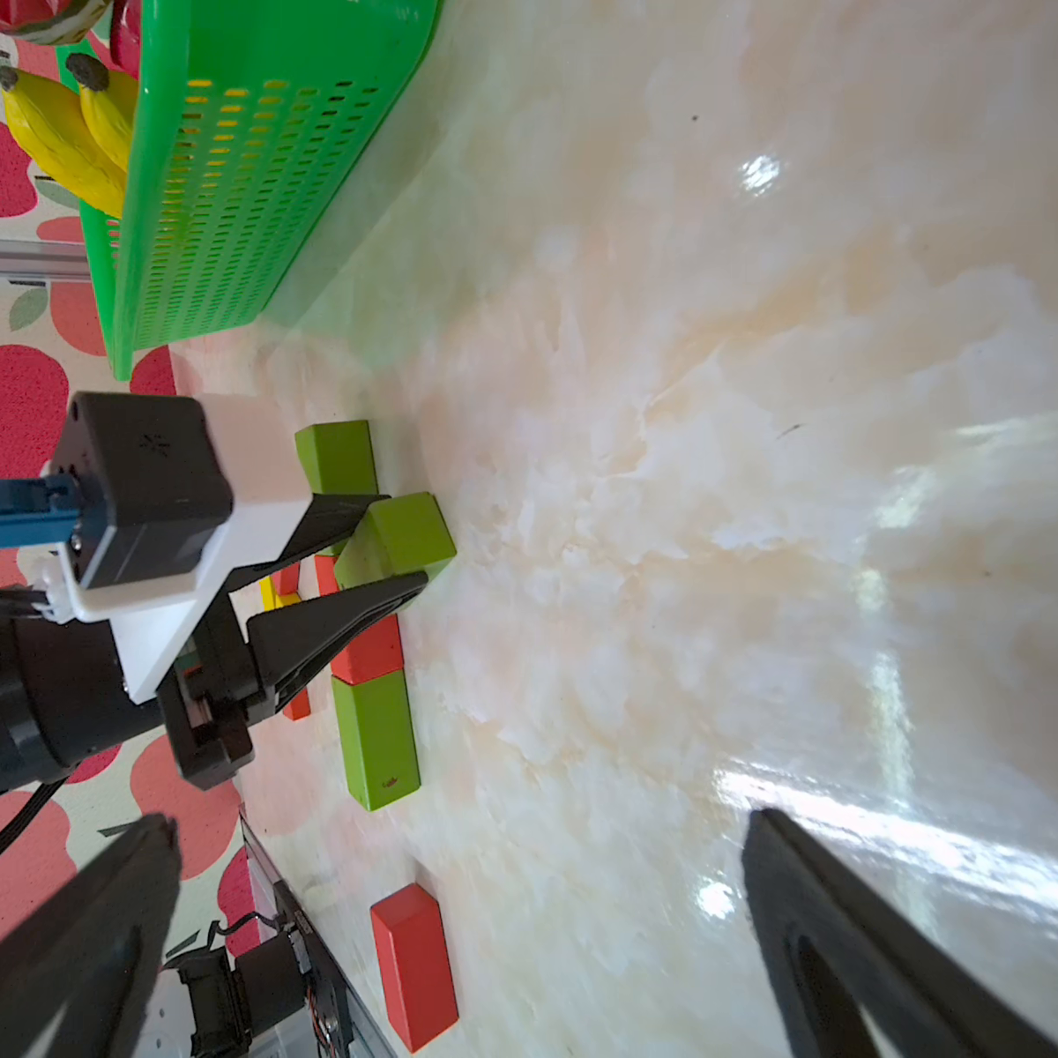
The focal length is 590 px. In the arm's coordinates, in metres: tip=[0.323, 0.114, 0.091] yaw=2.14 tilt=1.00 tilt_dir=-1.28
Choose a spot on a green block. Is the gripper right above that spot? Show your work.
Green block: at (376, 729)
Spot straight below the gripper: (761, 691)
Gap right in the picture ≈ -0.174 m
Gap up in the picture ≈ -0.094 m
Picture right, in the arm's axes = (cos(yaw), sin(yaw)) = (cos(2.14), sin(2.14)) = (-0.539, 0.842)
Picture up, in the arm's axes = (-sin(yaw), cos(yaw)) = (-0.842, -0.539)
Move = gap right × picture right + gap up × picture up = -0.174 × (-0.539, 0.842) + (-0.094) × (-0.842, -0.539) = (0.173, -0.096) m
Goal = tip + move = (0.323, 0.114) + (0.173, -0.096) = (0.496, 0.018) m
Length of the move = √(0.173² + (-0.096)²) = 0.198 m
Lined up (within 0.02 m)? 0.198 ≥ 0.02, so no
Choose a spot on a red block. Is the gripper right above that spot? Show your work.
Red block: at (411, 945)
Spot straight below the gripper: (761, 691)
Gap right in the picture ≈ -0.151 m
Gap up in the picture ≈ -0.198 m
Picture right, in the arm's axes = (cos(yaw), sin(yaw)) = (cos(2.14), sin(2.14)) = (-0.539, 0.842)
Picture up, in the arm's axes = (-sin(yaw), cos(yaw)) = (-0.842, -0.539)
Move = gap right × picture right + gap up × picture up = -0.151 × (-0.539, 0.842) + (-0.198) × (-0.842, -0.539) = (0.248, -0.020) m
Goal = tip + move = (0.323, 0.114) + (0.248, -0.020) = (0.571, 0.094) m
Length of the move = √(0.248² + (-0.020)²) = 0.249 m
Lined up (within 0.02 m)? 0.249 ≥ 0.02, so no
